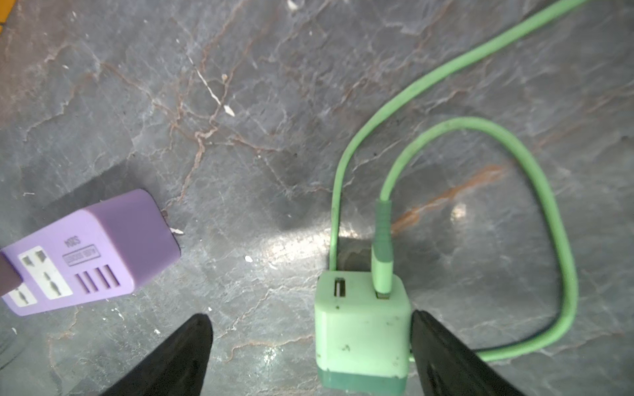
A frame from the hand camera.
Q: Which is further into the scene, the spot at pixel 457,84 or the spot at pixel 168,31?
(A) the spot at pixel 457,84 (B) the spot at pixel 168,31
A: (B)
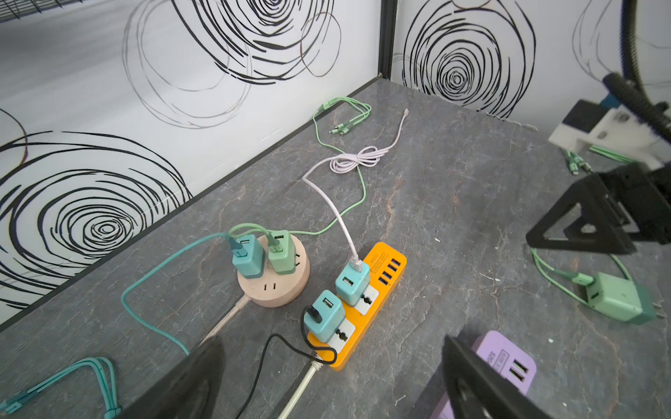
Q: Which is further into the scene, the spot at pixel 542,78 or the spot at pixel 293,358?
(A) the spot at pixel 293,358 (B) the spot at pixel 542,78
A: (B)
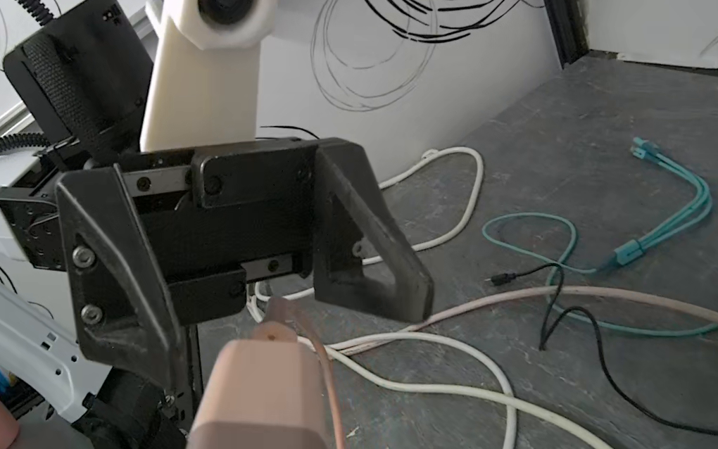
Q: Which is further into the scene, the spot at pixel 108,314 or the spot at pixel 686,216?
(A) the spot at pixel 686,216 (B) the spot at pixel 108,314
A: (A)
